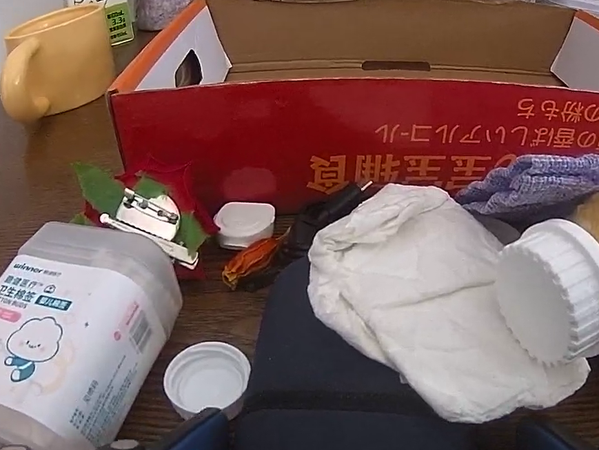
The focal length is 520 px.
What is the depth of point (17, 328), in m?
0.13
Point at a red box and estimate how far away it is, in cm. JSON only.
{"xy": [425, 141], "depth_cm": 22.2}
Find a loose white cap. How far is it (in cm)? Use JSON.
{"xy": [207, 381], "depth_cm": 16.2}
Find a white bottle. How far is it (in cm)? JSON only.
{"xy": [558, 292], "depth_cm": 12.4}
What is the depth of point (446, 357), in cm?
14.0
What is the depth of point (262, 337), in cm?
15.9
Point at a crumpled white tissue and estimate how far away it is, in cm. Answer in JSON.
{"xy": [411, 300], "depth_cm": 15.1}
